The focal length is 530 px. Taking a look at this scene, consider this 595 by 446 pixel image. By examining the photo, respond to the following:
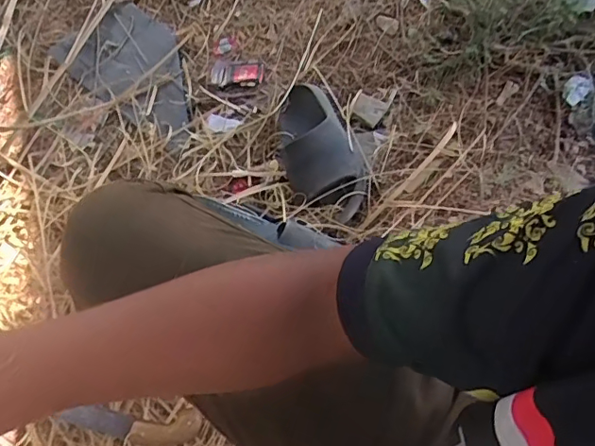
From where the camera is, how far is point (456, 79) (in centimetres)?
89.8

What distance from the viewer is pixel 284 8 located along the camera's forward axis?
1.028m

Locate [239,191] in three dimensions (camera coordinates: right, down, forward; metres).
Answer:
(-0.098, -0.054, 0.902)

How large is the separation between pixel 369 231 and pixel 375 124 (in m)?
0.193

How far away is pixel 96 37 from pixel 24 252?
1.479 feet

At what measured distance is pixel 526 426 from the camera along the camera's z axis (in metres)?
0.243

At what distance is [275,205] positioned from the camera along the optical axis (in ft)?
2.759

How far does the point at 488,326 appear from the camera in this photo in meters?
0.254

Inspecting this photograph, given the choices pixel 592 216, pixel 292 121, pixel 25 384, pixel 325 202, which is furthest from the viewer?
pixel 292 121

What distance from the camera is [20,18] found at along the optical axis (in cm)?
108.5

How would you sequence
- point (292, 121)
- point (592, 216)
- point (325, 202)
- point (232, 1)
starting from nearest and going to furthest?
1. point (592, 216)
2. point (325, 202)
3. point (292, 121)
4. point (232, 1)

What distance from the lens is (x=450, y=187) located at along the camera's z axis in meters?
0.853

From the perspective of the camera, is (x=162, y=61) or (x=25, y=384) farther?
(x=162, y=61)

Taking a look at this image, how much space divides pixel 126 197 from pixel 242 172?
52.4 centimetres

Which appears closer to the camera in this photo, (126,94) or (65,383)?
(65,383)

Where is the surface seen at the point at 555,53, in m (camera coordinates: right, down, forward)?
(0.426, -0.280, 0.879)

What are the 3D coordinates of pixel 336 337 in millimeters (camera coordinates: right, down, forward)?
(24, 71, 329)

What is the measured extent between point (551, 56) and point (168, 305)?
2.663 ft

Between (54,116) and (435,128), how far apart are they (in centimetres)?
69.9

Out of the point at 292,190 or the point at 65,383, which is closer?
the point at 65,383

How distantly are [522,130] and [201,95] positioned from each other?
0.559 m

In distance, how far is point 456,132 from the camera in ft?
2.901

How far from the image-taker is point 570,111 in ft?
2.803
